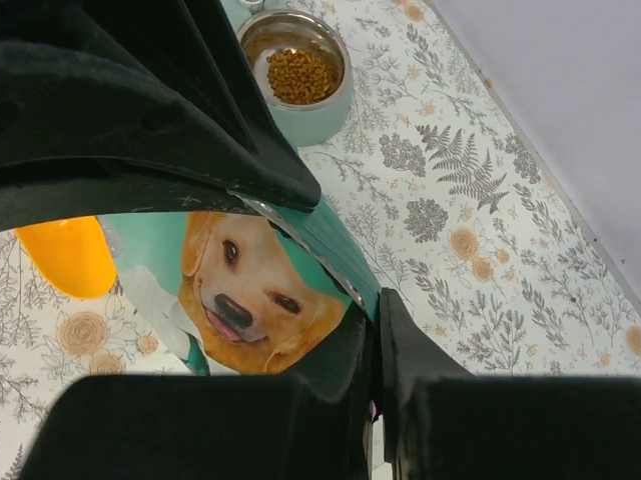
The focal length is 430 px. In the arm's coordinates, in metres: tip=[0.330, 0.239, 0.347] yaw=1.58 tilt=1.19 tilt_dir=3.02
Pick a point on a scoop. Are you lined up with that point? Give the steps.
Scoop: at (63, 244)
Spot straight below the gripper: (283, 351)
Offset right in the picture ≈ -0.212 m
Offset up in the picture ≈ 0.095 m
Picture right, in the arm's axes = (cos(yaw), sin(yaw)) = (cos(1.58), sin(1.58)) = (-0.009, 1.000)
Picture up, in the arm's axes = (-sin(yaw), cos(yaw)) = (-1.000, -0.009)
Move = offset right · picture right + offset up · picture up = -0.212 · (-0.009, 1.000) + 0.095 · (-1.000, -0.009) = (-0.093, -0.213) m
Goal = tip + move = (0.330, 0.239) + (-0.093, -0.213) = (0.237, 0.026) m
Length of the move = √((-0.093)² + (-0.213)²) = 0.232 m
Lined up (within 0.02 m)? 0.232 ≥ 0.02, so no
